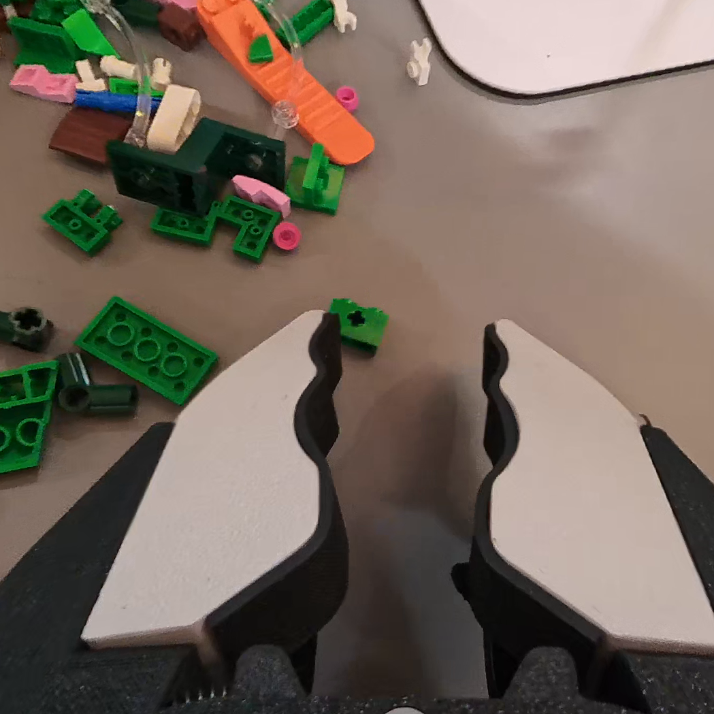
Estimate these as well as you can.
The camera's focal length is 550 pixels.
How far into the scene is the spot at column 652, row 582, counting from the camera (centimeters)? 6.4 cm
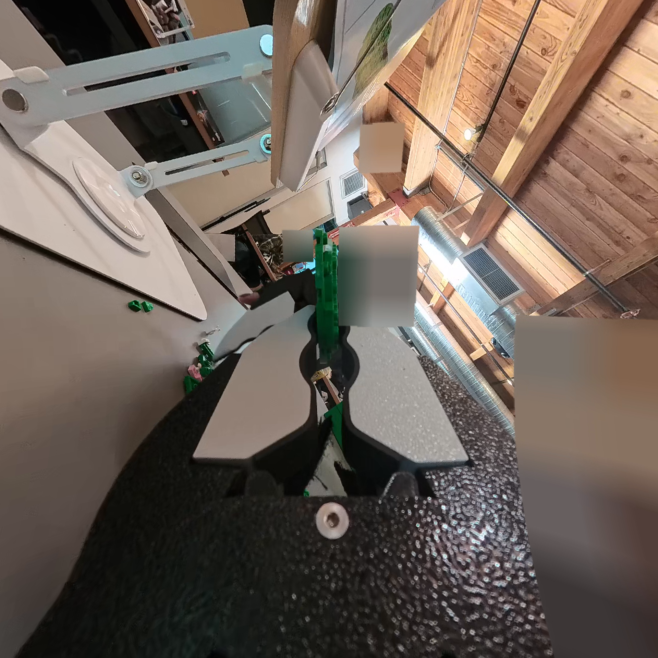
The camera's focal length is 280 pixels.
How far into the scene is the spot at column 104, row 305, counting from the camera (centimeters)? 15.9 cm
